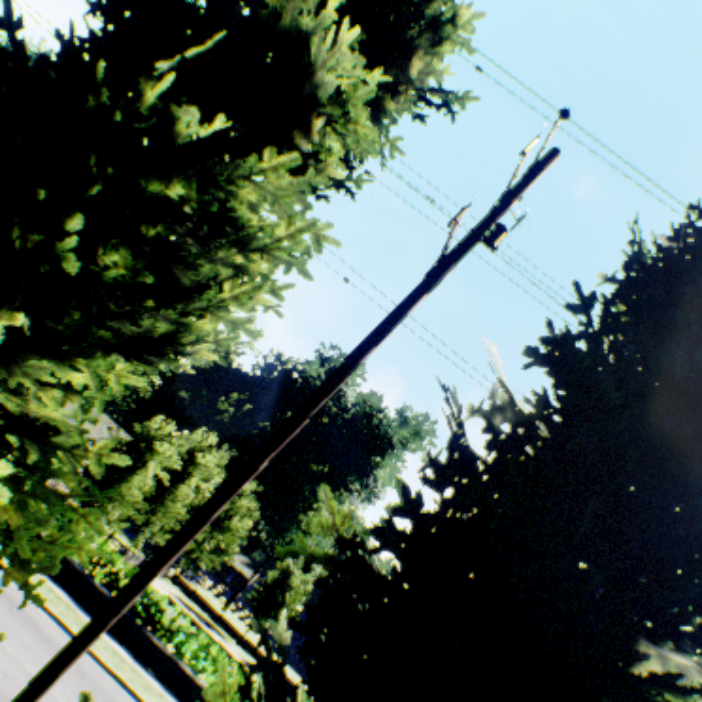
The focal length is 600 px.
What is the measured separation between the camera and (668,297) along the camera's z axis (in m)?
5.51

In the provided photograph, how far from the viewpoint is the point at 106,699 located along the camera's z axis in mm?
14111

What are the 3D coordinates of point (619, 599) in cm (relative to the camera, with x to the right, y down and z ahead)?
(202, 186, 429)

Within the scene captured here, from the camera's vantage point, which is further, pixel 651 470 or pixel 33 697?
pixel 33 697

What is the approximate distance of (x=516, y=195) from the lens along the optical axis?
31.2 feet

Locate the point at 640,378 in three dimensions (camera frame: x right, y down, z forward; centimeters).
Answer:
(247, 24, 495)

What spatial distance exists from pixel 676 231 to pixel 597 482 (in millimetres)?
2931

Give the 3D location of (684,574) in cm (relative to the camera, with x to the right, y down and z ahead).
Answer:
(245, 165, 419)

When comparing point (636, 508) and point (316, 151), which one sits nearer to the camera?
point (636, 508)

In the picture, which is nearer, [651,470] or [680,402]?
[680,402]

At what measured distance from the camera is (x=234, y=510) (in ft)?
140

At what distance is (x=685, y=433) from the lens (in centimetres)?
423

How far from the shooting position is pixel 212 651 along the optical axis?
20.2m

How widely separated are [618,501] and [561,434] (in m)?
0.71

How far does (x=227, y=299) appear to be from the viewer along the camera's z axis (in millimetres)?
5260

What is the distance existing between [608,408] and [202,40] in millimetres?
4673

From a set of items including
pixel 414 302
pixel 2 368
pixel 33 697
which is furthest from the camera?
pixel 414 302

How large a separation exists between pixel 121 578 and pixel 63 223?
66.7 ft

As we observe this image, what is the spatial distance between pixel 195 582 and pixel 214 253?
216ft

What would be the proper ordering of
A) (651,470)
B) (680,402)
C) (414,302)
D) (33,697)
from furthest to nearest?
(414,302) → (33,697) → (651,470) → (680,402)

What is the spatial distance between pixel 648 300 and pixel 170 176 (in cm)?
460

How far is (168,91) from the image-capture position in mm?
5175

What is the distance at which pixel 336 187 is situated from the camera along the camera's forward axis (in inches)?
280
